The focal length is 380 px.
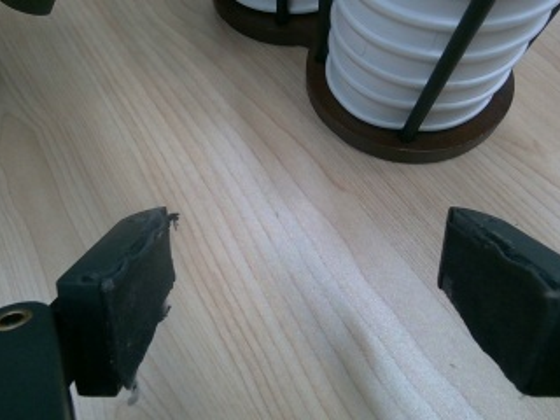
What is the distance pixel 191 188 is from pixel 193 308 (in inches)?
2.34

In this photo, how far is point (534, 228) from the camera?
17.3cm

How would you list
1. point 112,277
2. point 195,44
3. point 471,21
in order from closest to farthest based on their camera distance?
point 112,277 → point 471,21 → point 195,44

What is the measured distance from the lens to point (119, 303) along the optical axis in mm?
67

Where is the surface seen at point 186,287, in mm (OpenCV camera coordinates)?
(-41, 34, 167)

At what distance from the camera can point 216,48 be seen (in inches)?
9.01

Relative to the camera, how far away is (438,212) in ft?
0.583

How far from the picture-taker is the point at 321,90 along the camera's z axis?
0.649 feet

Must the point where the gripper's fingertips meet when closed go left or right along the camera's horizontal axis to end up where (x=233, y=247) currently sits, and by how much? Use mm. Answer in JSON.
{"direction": "left", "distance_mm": 29}

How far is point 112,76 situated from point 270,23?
0.098 m

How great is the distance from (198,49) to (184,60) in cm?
1.1

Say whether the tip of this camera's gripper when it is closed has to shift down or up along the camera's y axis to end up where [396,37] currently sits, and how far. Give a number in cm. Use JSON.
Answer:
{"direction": "up", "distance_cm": 7.0}

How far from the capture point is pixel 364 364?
5.94 inches

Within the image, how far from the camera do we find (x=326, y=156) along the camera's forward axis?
19.3cm

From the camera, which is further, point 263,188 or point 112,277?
point 263,188

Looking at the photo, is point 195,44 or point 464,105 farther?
point 195,44

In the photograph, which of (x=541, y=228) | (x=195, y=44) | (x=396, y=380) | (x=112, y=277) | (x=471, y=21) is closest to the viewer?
(x=112, y=277)

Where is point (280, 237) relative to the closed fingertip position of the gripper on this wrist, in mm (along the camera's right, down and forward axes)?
(-7, 6, 63)

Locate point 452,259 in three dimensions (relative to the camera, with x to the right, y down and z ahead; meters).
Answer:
(0.042, 0.012, 0.092)

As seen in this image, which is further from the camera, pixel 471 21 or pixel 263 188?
pixel 263 188

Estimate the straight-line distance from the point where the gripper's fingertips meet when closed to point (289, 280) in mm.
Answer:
59

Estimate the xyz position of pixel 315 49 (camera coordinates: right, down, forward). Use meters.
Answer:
(0.019, -0.085, 0.203)

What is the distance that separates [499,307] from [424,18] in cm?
10.0

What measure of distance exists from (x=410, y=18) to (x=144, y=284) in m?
0.122

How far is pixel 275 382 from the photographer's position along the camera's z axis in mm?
149

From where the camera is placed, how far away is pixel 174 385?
0.492 feet
